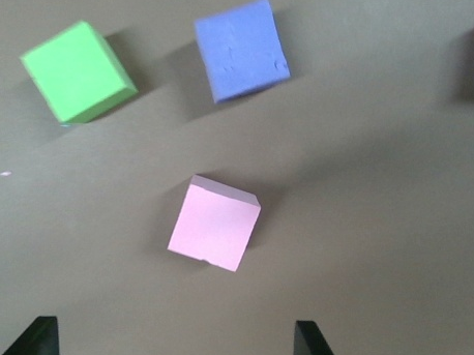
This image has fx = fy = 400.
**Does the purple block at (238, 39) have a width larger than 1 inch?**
Yes.

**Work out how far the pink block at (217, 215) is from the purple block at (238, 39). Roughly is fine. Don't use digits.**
Six inches.

